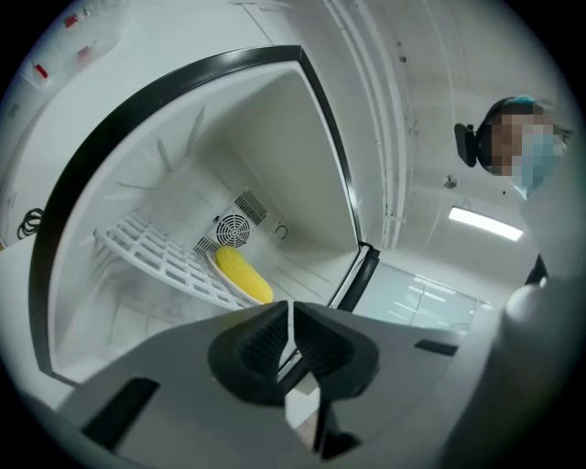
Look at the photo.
| 3D distance between the spot at pixel (287,190) and the spot at pixel (280,247) | 198 millimeters. |
| the spot at pixel (310,265) camera range | 365 millimeters. |
| the spot at pixel (280,247) distance from lens | 430 millimeters. |
| the spot at pixel (353,255) to the spot at pixel (173,285) dist | 349 millimeters. |
| distance from the spot at pixel (323,327) to the spot at pixel (310,265) | 300 millimeters. |
| which nearer the spot at pixel (353,255) vs the spot at pixel (202,167) | The spot at pixel (202,167). |
| estimated depth of the spot at pixel (173,285) | 104 millimeters. |
